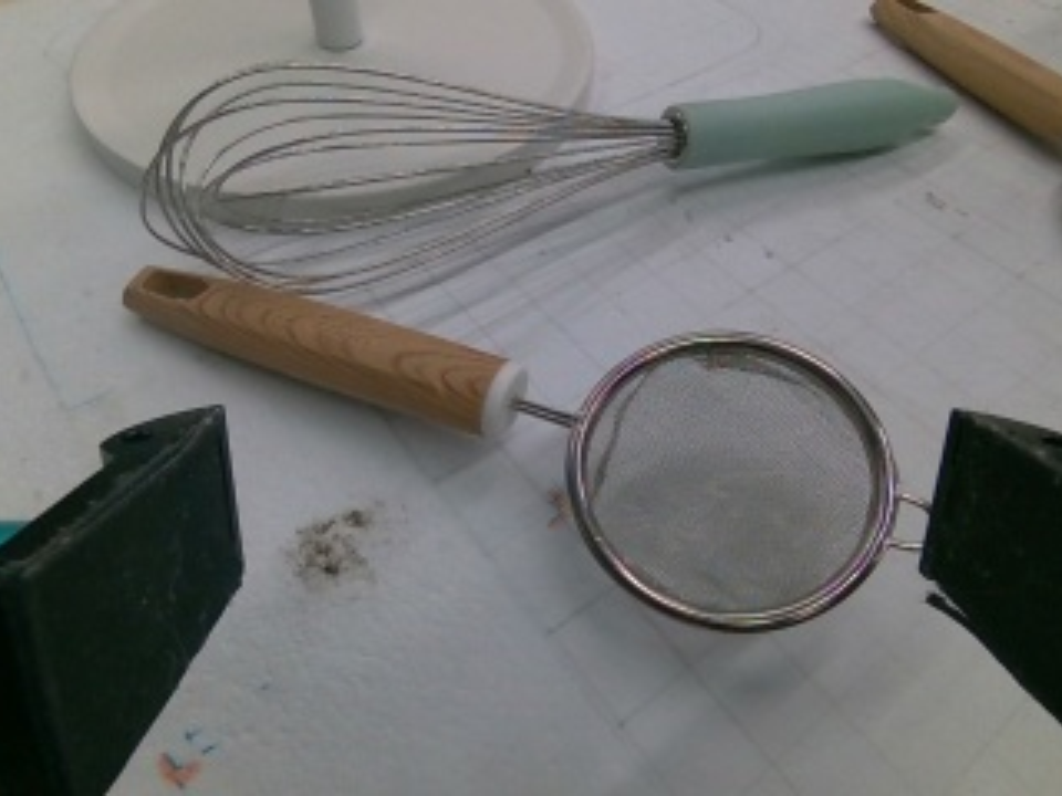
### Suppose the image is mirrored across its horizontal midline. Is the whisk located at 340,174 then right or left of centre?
Left.

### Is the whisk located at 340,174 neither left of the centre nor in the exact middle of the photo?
No.

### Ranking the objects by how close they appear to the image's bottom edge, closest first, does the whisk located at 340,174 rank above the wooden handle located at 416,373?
No.

